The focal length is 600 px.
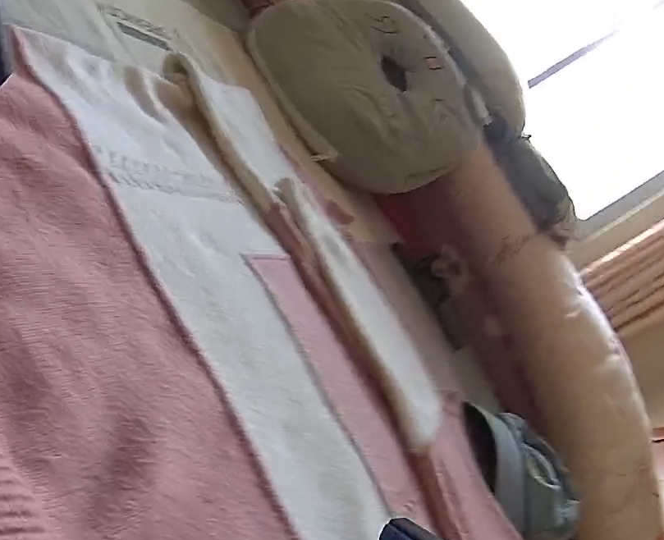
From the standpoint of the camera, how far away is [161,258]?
272 millimetres

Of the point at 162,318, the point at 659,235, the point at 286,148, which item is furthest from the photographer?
the point at 659,235

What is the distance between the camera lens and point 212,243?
1.081ft

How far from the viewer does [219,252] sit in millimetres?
330

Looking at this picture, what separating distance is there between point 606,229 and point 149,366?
8.496 feet

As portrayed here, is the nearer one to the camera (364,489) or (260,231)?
(364,489)

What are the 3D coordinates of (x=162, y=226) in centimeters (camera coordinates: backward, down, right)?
(-29.0, -2.2, -8.1)

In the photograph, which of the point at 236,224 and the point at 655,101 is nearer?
the point at 236,224

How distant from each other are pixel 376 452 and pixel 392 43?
667 millimetres

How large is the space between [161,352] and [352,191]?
573 millimetres

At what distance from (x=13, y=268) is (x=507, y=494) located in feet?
1.825

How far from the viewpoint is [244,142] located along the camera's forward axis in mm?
478

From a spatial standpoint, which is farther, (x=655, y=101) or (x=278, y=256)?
(x=655, y=101)

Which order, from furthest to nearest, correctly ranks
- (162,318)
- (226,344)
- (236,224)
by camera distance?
(236,224)
(226,344)
(162,318)

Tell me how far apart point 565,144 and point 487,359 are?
1.977m

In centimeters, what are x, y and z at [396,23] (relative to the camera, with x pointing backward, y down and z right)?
(-86.8, -36.9, 11.2)

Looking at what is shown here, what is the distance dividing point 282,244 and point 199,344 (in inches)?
6.89

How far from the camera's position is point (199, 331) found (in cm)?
26.3

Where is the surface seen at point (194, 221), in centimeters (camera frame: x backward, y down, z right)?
(-32.5, -2.7, -7.3)

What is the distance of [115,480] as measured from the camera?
0.170 metres

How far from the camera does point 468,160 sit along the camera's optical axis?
0.912m

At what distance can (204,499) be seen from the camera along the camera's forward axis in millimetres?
203

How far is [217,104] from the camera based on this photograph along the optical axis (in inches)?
18.34
